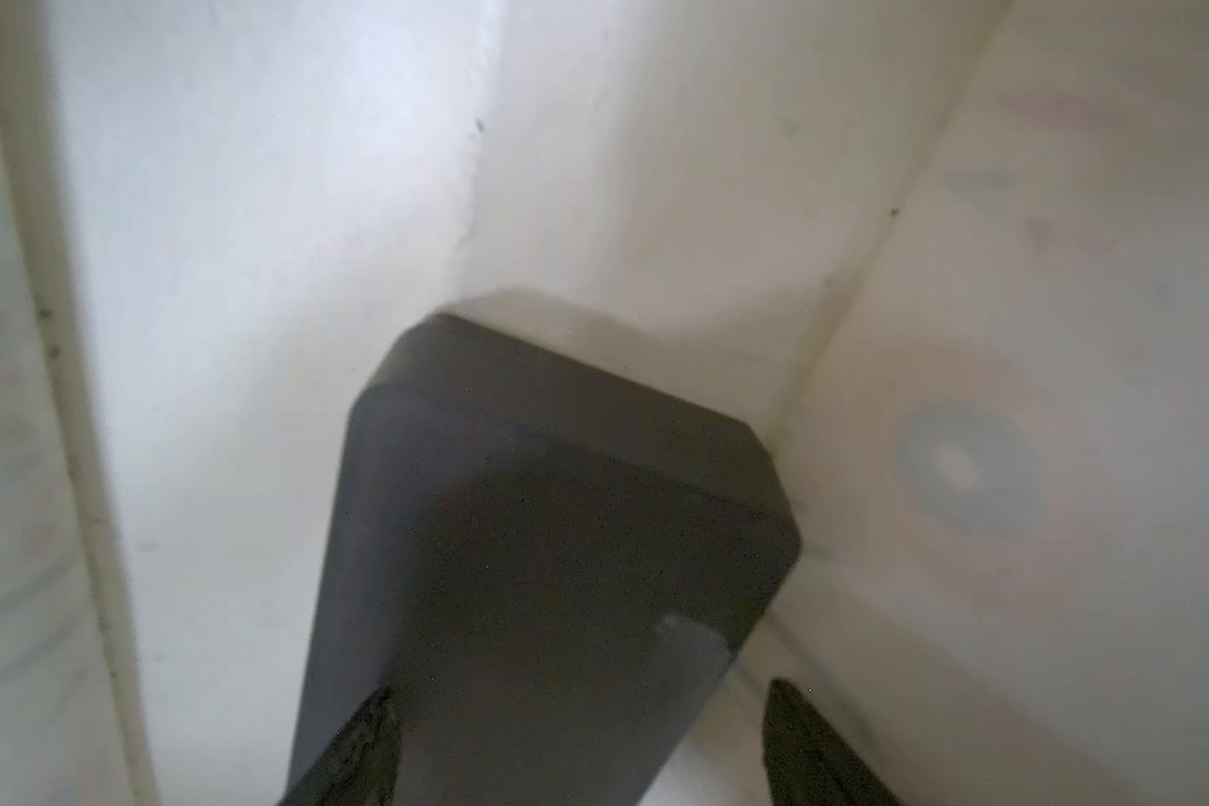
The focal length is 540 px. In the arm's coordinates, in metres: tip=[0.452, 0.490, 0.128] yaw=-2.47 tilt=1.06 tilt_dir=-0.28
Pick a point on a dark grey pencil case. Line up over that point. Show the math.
Dark grey pencil case: at (540, 523)
Where the gripper would land: (571, 703)
Gap right in the image ≈ 0.012 m, after correcting for the viewing angle (in raw pixels, the point is left of the landing spot)
Gap up in the image ≈ 0.026 m
Image right, in the arm's axes = (cos(yaw), sin(yaw)) = (cos(-2.47), sin(-2.47)) = (-0.783, -0.622)
Image up, in the arm's axes = (-sin(yaw), cos(yaw)) = (0.622, -0.783)
Move = gap right × image right + gap up × image up = 0.012 × (-0.783, -0.622) + 0.026 × (0.622, -0.783) = (0.007, -0.028) m
Goal = tip + move = (0.452, 0.490) + (0.007, -0.028) = (0.459, 0.462) m
Length of the move = √(0.007² + (-0.028)²) = 0.029 m
Lined up before moving (within 0.02 m)? 0.029 ≥ 0.02, so no
